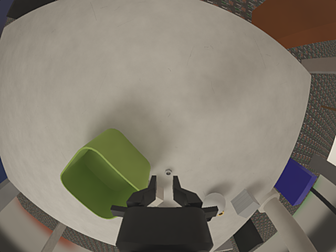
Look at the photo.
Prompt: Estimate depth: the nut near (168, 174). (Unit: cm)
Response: The nut near (168, 174) sits about 25.1 cm away.

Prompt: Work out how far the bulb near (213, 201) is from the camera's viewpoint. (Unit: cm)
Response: It's 23.2 cm away.

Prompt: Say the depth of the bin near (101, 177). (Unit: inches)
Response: 10.0 in or so.

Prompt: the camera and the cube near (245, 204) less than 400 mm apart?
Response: Yes

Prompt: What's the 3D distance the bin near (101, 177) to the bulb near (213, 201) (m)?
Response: Close to 0.253 m.

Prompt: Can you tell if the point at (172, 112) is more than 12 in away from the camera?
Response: No

